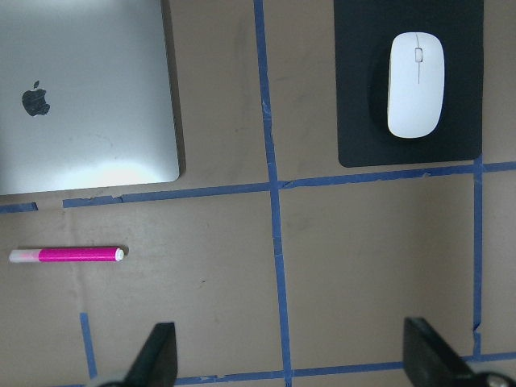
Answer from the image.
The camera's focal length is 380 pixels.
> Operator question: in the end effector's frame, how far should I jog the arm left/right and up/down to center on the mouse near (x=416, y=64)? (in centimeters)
Right by 15.2 centimeters and up by 16.6 centimeters.
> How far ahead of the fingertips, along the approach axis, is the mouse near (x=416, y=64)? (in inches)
Roughly 10.0 inches.
